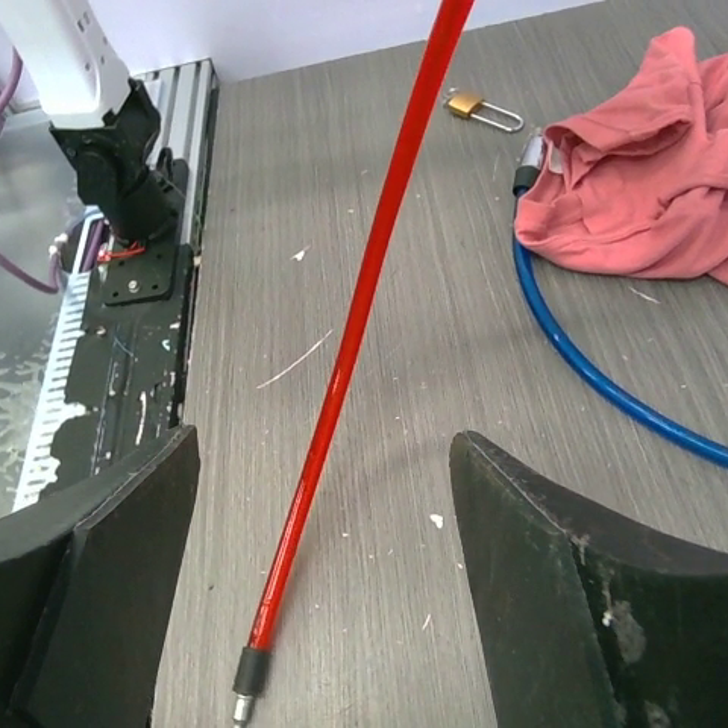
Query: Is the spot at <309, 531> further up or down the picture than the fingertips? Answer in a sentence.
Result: The spot at <309, 531> is further down in the picture.
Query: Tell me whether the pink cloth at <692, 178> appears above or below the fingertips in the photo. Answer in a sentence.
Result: In the photo, the pink cloth at <692, 178> is above the fingertips.
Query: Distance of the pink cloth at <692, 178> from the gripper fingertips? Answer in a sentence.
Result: The pink cloth at <692, 178> is located 427 millimeters from the end effector's fingertips.
